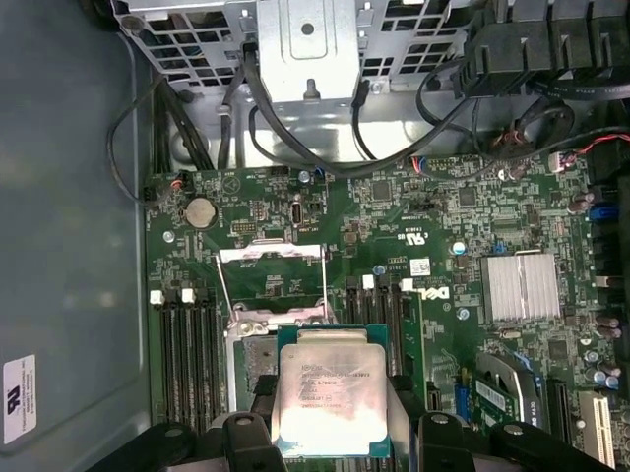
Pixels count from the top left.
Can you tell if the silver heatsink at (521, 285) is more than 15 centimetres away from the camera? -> Yes.
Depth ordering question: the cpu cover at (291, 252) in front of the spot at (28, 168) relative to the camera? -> No.
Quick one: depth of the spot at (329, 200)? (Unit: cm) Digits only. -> 26.6
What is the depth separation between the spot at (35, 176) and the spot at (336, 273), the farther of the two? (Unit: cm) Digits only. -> 9.7
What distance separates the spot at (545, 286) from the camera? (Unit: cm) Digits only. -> 24.7
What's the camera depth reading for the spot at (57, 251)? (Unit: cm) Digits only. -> 17.8
